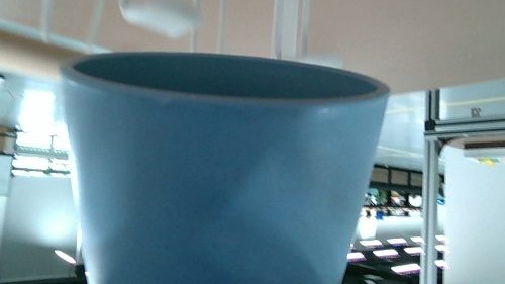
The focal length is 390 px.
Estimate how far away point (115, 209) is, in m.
0.086
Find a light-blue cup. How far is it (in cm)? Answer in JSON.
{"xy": [223, 165], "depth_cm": 7.6}
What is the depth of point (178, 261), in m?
0.085
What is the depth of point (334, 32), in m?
0.507
